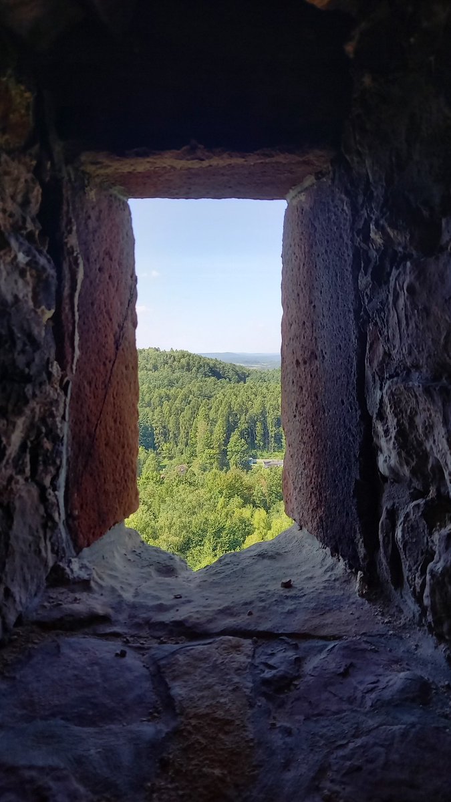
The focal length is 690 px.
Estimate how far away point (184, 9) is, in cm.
124.8
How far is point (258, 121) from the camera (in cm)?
128.3
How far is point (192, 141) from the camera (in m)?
1.286
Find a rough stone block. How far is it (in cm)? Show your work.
Position in the image: (320, 372)
Endpoints: (314, 186), (336, 552)
Apparent size = √((336 - 314)² + (552 - 186)²) = 367 px
Physical size ≈ 72.0 cm
Distance = focal length · physical size / apparent size = 690 · 72.0 / 367 = 135.4 cm
